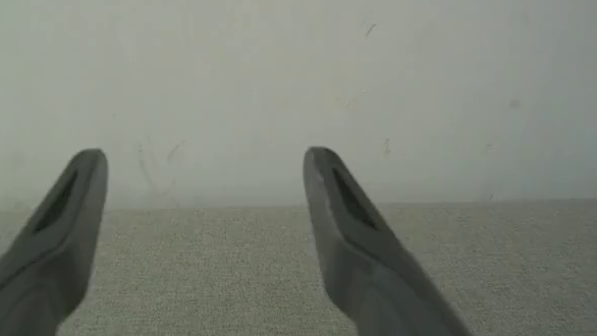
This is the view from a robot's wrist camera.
nearer item, the surface at (485, 79) vs the surface at (192, 12):
The surface at (192, 12)
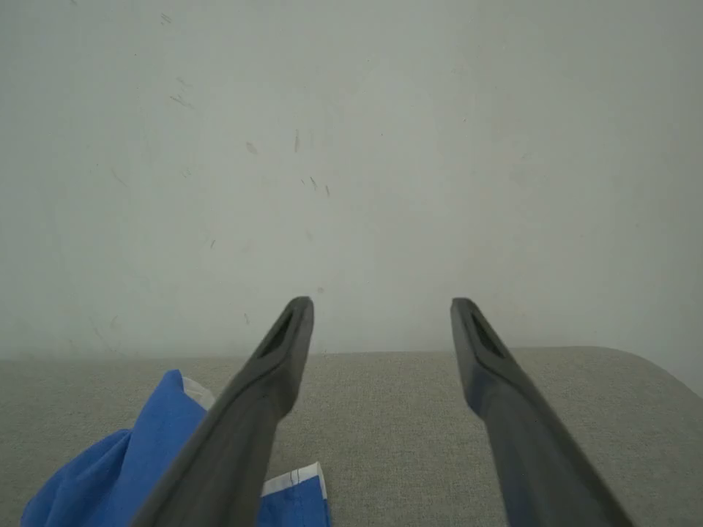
nearer item, the surface at (231, 89) vs the garment seen at (129, 461):
The garment seen at (129, 461)
